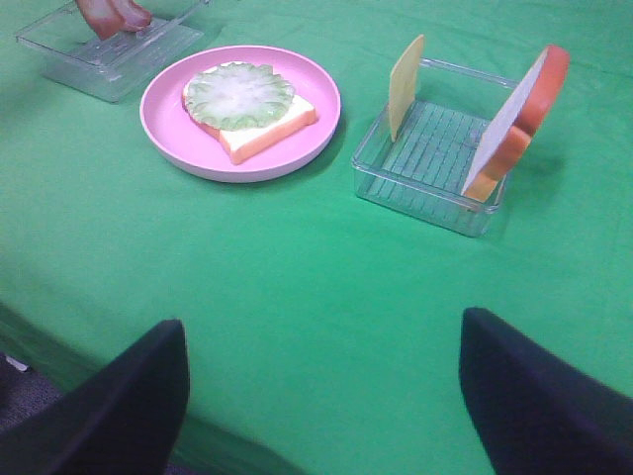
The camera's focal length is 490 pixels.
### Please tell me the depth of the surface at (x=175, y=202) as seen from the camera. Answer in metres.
It's 0.454 metres away.

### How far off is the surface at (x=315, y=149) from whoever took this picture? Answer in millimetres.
About 471 millimetres.

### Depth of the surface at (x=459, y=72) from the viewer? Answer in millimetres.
547 millimetres from the camera.

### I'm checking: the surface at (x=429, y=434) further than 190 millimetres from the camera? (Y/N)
Y.

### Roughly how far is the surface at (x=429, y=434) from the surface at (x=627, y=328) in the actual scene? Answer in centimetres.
Somewhere around 18.5 centimetres.

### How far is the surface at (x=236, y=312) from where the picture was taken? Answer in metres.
0.385 metres from the camera.

